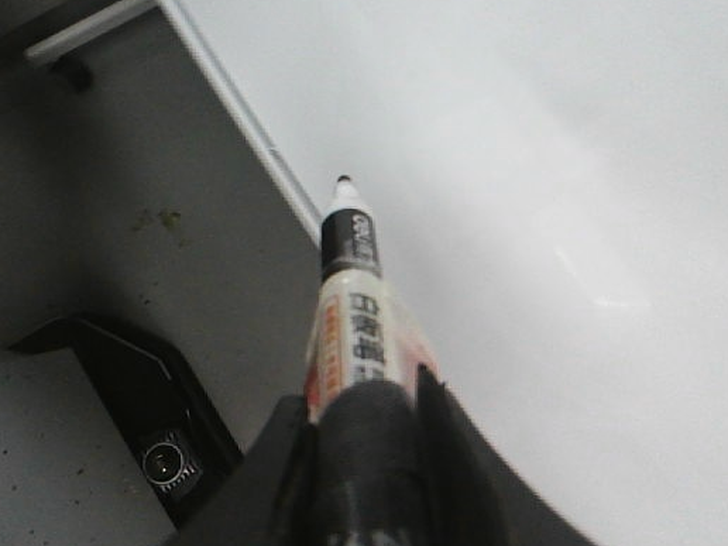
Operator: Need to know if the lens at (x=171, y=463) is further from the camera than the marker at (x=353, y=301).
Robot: Yes
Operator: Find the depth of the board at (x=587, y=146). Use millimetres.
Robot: The depth is 298 millimetres.
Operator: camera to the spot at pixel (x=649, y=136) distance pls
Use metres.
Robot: Close to 0.278 metres.
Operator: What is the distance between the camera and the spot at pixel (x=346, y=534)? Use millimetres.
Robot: It's about 77 millimetres away.
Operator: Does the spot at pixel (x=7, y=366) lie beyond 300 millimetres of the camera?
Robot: Yes
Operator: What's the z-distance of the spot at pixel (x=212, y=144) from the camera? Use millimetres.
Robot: Estimated at 1171 millimetres.
